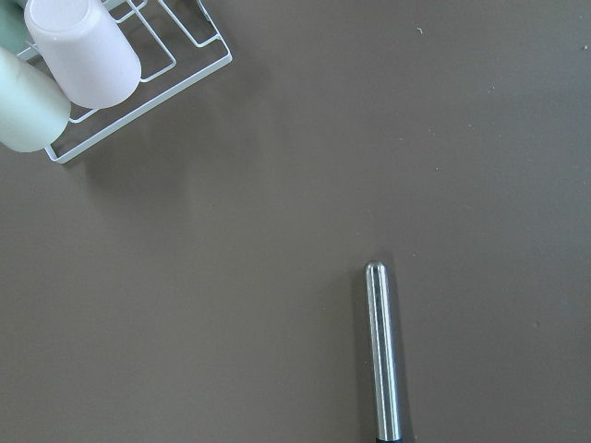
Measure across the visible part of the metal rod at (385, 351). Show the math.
Physical size ≈ 2.3 cm
Endpoints: (372, 353), (395, 351)
Size in pixels = sqrt((395 - 372)^2 + (353 - 351)^2) = 23 px
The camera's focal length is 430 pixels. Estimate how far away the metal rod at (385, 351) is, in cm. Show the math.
Distance from the camera = focal length * physical size / size in pixels = 430 * 2.3 / 23 = 43.0 cm
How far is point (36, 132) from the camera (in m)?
0.381
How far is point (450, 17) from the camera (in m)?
0.474
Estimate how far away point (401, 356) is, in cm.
44.5
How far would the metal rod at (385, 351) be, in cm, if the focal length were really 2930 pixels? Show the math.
Distance from the camera = focal length * physical size / size in pixels = 2930 * 2.3 / 23 = 293.0 cm
